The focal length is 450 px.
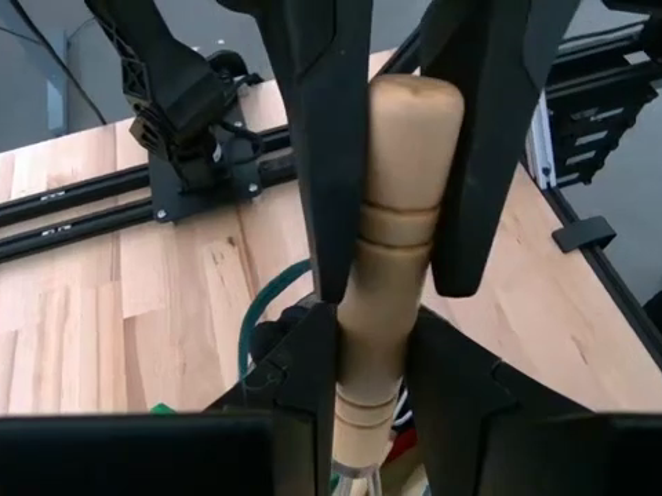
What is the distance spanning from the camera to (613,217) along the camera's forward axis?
1.423 m

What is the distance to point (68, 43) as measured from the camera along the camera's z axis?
7.212 ft

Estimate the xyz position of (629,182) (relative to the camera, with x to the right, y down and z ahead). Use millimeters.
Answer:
(1000, -219, 1487)

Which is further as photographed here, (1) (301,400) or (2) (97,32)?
(2) (97,32)

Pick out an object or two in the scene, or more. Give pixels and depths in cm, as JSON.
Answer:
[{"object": "rake", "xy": [395, 207], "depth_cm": 7.7}]

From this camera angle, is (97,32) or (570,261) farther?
(97,32)

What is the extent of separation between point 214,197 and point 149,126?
11.3cm

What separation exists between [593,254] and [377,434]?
1.447 ft

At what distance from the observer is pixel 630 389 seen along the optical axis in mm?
388

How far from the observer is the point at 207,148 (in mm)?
474

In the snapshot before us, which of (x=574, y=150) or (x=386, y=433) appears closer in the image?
(x=386, y=433)

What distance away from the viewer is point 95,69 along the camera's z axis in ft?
6.820

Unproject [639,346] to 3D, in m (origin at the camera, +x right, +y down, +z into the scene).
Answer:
(0.283, 0.091, 0.406)

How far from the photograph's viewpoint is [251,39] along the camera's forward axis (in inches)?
79.92

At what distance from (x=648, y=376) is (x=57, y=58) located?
92.79 inches

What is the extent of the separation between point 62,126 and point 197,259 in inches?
68.71

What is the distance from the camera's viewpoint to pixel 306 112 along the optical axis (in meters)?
0.071

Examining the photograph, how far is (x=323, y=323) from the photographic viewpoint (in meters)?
0.093
